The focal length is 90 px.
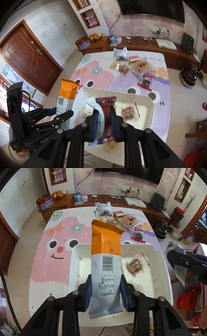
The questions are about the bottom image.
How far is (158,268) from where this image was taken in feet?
0.915

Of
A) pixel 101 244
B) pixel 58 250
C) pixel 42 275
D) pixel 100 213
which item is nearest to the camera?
pixel 101 244

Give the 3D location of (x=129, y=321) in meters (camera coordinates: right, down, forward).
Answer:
(0.069, 0.189, 0.167)

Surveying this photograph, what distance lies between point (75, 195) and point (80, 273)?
127.5 centimetres

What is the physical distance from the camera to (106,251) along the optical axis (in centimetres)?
10.3

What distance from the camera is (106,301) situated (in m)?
0.090

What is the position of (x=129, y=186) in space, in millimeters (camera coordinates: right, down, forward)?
(433, -1155, 1100)

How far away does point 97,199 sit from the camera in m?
1.190

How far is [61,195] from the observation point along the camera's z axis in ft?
3.100

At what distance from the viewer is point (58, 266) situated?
31.9 cm

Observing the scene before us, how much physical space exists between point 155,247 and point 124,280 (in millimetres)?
385

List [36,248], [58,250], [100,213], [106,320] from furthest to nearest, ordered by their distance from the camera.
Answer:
[36,248], [100,213], [58,250], [106,320]

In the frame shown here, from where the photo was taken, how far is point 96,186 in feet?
3.747

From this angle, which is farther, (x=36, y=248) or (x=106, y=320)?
(x=36, y=248)

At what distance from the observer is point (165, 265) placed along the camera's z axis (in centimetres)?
24.1

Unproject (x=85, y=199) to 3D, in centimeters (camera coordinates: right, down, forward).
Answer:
(-27.7, -81.8, 112.9)

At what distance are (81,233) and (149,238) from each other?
1.193ft

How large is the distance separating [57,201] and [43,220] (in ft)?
2.684

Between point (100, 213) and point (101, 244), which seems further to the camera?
point (100, 213)

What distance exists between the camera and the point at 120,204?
113.8 centimetres

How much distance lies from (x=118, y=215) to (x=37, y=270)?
50.3cm

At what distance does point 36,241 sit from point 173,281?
2.323m

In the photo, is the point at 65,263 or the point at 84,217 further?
the point at 84,217
